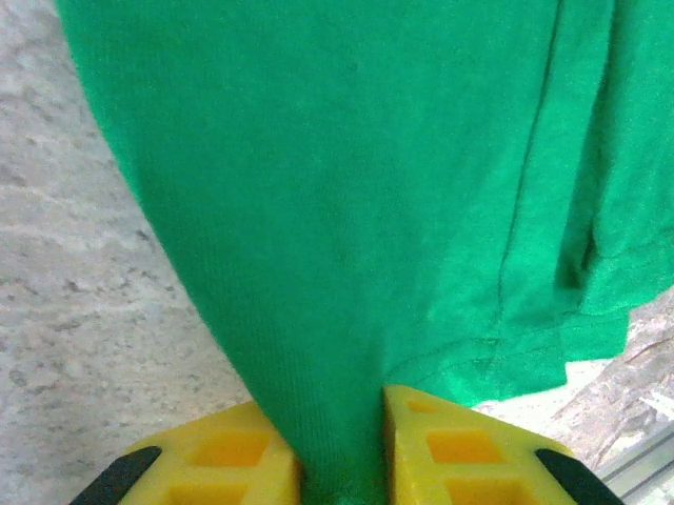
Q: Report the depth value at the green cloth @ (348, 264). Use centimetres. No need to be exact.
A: 9 cm
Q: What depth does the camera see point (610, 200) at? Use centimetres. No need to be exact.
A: 11 cm
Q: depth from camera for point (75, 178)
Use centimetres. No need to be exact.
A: 6 cm
